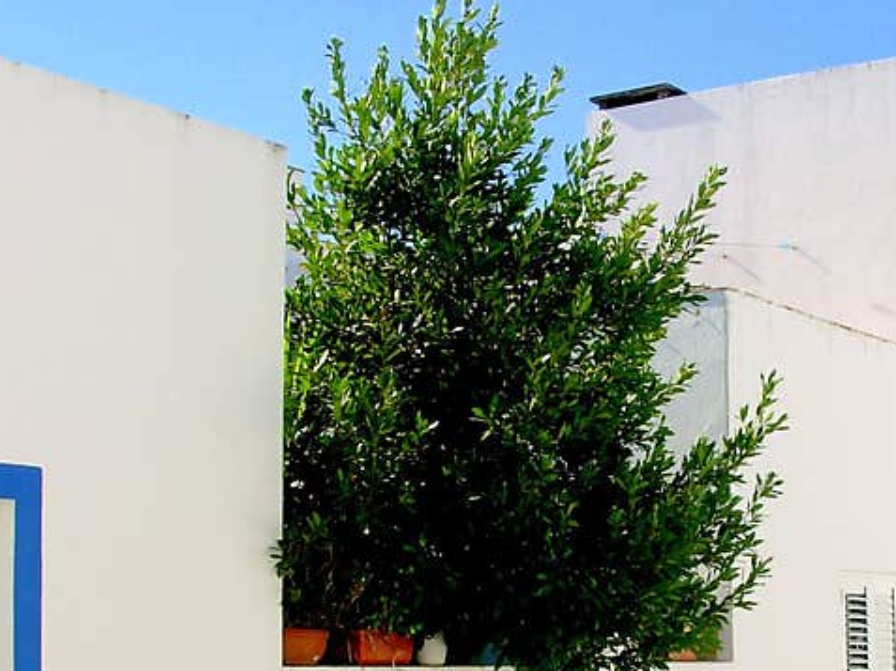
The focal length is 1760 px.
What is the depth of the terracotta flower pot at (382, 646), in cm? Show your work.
Edge pixels: (349, 647), (415, 650)
Real size: about 31.3 cm
Size in the image = sqrt((415 - 349)^2 + (650 - 647)^2) = 66 px
Distance = focal length * real size / size in the image = 1760 * 31.3 / 66 = 834.7 cm
